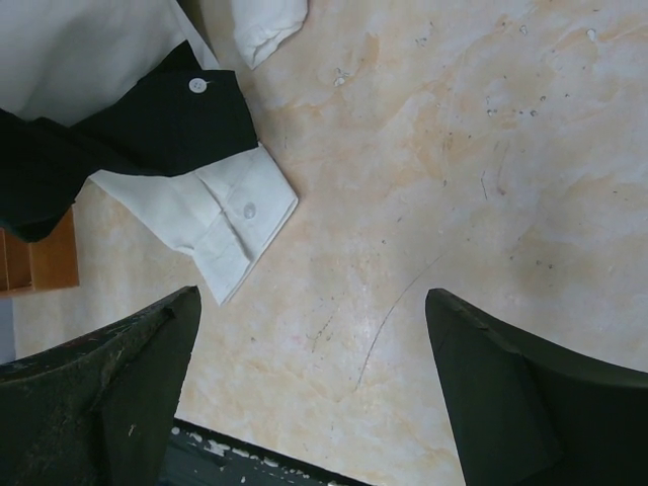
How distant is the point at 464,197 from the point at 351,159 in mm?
78

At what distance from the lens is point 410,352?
237 millimetres

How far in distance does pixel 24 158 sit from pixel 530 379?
25.8 centimetres

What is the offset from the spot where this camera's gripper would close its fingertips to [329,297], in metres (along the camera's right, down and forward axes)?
(0.008, 0.014, 0.122)

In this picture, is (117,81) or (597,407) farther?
(117,81)

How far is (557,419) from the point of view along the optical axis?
2.77 inches

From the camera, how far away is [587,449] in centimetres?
6.3

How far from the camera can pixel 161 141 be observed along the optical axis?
0.260 m

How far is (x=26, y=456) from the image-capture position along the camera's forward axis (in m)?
0.061

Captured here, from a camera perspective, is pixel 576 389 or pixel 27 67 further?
pixel 27 67

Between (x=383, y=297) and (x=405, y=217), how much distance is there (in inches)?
2.02

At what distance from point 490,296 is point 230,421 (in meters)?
0.242

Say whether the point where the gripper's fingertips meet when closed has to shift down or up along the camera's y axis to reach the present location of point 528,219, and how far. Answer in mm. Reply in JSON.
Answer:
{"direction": "up", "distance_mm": 34}

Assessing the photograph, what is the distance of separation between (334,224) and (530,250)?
119 millimetres

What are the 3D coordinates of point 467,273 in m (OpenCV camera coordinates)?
(0.079, 0.015, 0.217)

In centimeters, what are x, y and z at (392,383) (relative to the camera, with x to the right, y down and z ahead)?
(4.2, 8.5, 24.5)

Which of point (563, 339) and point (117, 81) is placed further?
point (117, 81)

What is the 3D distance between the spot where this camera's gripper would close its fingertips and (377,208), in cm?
11.4

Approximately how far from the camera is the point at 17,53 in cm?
21.0

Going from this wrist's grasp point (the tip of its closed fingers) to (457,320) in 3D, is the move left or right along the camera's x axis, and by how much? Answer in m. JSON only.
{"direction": "right", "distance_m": 0.044}

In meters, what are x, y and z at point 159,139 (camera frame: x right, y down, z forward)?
(-0.108, -0.071, 0.260)

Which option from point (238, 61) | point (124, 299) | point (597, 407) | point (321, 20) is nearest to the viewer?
point (597, 407)

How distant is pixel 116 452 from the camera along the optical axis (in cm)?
8.8

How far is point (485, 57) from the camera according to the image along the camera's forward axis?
0.683ft

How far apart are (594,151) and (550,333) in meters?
0.089

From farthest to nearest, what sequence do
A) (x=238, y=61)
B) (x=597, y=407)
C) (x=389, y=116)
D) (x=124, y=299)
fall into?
(x=124, y=299), (x=238, y=61), (x=389, y=116), (x=597, y=407)

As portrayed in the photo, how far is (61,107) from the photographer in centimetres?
25.3
